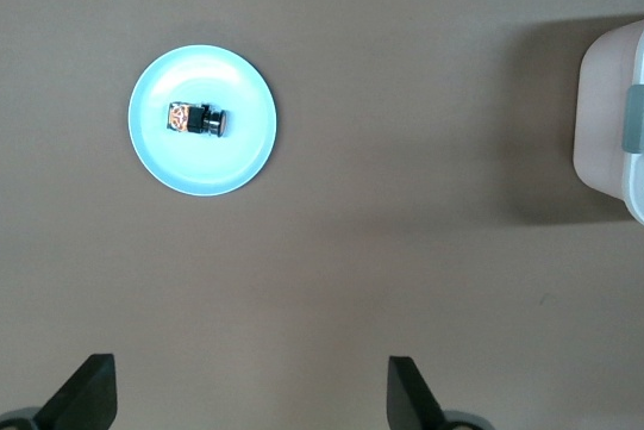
* **the pale blue plate real width:** 18.3 cm
